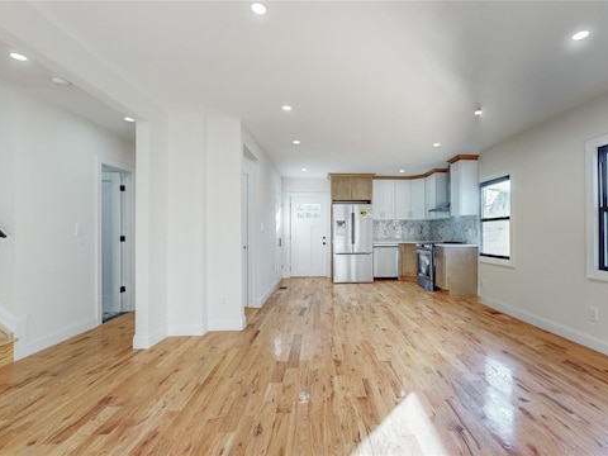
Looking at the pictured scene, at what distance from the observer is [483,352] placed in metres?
2.58

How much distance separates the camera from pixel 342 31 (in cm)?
189

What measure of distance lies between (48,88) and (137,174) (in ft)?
3.19

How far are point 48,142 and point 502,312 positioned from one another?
5.77m

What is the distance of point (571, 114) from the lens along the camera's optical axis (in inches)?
109

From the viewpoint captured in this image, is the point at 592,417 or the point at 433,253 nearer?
the point at 592,417

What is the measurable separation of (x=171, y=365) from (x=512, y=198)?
14.5ft

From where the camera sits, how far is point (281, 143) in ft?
14.6

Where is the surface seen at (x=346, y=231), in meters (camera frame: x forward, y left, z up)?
(6.50, -1.00, -0.07)

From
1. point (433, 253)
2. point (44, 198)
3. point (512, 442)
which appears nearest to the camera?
point (512, 442)

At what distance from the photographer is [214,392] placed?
2.21m

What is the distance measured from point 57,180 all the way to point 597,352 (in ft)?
18.5

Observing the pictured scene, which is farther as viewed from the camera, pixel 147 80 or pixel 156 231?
pixel 156 231

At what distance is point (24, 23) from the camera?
200 centimetres

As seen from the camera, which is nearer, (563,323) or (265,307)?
(563,323)

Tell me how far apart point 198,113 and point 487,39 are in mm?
2893

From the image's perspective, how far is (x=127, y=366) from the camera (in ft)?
8.91

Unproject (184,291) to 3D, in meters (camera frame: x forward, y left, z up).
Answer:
(3.49, 1.29, -0.71)

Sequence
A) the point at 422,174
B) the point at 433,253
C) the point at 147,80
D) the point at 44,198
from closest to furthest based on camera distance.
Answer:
1. the point at 147,80
2. the point at 44,198
3. the point at 433,253
4. the point at 422,174

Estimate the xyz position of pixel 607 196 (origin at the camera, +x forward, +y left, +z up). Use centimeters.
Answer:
(247, -292, 30)

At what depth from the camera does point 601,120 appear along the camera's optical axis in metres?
2.46

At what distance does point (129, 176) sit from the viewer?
456 cm

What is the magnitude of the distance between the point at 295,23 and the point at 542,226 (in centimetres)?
342
